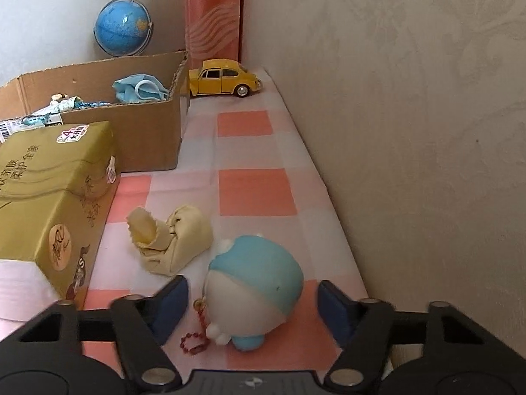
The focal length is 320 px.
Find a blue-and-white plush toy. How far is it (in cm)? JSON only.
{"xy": [254, 282], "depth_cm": 13.3}
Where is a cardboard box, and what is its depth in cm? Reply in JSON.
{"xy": [147, 131], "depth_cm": 23.2}
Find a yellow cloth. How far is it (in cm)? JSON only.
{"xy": [168, 245], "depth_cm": 17.1}
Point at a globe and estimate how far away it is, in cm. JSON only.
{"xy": [123, 31], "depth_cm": 85.6}
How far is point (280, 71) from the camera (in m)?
0.395
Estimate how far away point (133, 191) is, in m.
0.239
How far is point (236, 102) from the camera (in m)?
0.371
